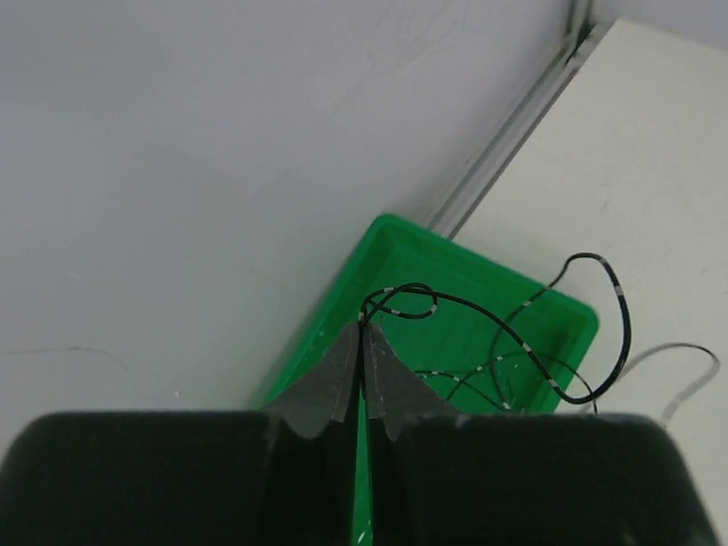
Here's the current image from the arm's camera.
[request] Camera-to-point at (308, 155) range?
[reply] 34.7 cm
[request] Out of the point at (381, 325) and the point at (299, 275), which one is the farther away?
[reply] the point at (381, 325)
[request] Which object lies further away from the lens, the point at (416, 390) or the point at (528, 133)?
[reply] the point at (528, 133)
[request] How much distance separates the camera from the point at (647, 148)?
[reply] 48.3 cm
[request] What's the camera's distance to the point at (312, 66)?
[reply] 29.7 cm
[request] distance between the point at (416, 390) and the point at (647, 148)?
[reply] 52.2 cm
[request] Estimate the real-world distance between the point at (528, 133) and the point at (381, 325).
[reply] 28.9 cm
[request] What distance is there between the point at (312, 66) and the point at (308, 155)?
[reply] 6.8 cm
